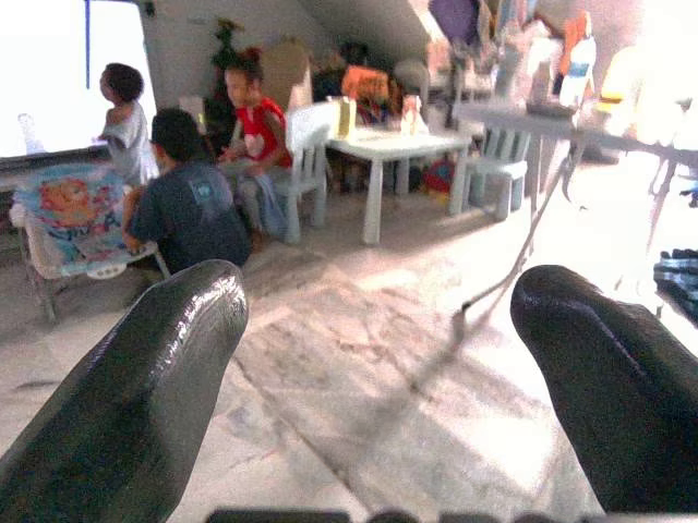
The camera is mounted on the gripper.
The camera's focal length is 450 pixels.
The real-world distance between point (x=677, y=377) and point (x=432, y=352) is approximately 142 cm.
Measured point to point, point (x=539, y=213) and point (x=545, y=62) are 53 cm apart.
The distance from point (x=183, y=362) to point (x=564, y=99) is 146 cm.
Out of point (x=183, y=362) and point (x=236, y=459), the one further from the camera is point (x=236, y=459).
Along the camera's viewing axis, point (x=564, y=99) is 128 cm out.
